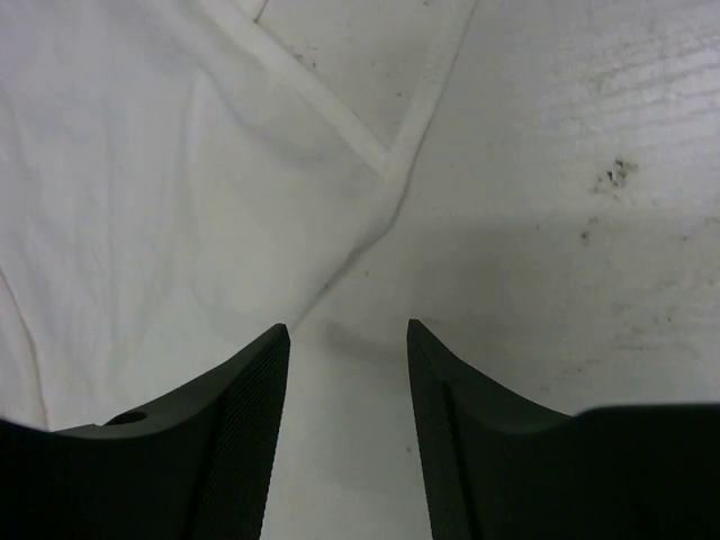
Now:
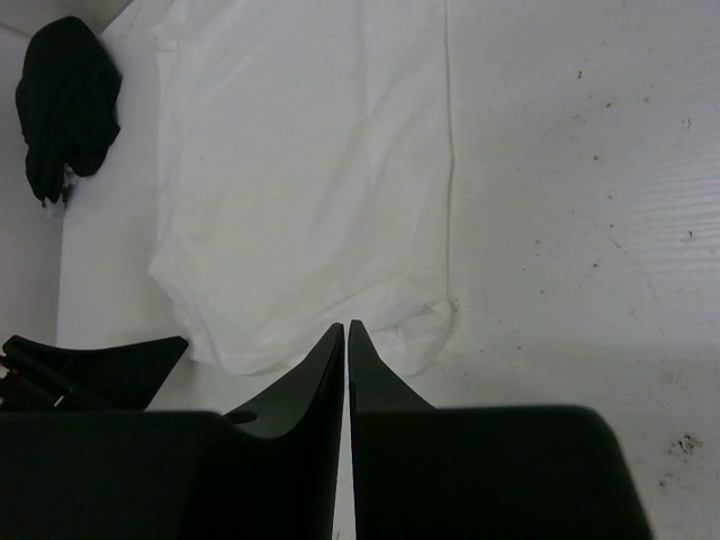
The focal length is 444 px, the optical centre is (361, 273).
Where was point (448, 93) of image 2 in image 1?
out of view
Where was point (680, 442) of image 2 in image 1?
[609, 172]
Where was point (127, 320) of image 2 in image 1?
out of view
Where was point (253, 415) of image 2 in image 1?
on the gripper
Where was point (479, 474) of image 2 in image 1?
on the gripper
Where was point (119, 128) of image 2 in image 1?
out of view
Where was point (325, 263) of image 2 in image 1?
[144, 46]
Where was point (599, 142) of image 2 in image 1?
out of view
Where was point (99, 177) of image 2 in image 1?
out of view
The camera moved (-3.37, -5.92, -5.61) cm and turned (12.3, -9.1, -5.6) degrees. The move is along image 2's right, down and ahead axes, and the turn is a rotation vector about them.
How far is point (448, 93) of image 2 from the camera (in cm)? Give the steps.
Same point in image 1: out of view, so can't triangulate
Depth ≈ 24.1 cm
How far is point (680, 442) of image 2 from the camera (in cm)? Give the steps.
Same point in image 1: (609, 172)
Lens distortion: small
Corrected for the turn = (609, 172) rotated by (-12.3, 9.1, 5.6) degrees = (710, 294)
Shift in y = 294 - 442 = -148 px
Pixels from centre = 294 - 273 = 21 px
Depth = (focal length · move down - pixels from centre · move ahead) / shift = (444 · (-5.92) - 21 · (-5.61)) / (-148) = (-2628.48 - (-117.81)) / (-148) = -2510.67 / (-148) = 17.0 cm
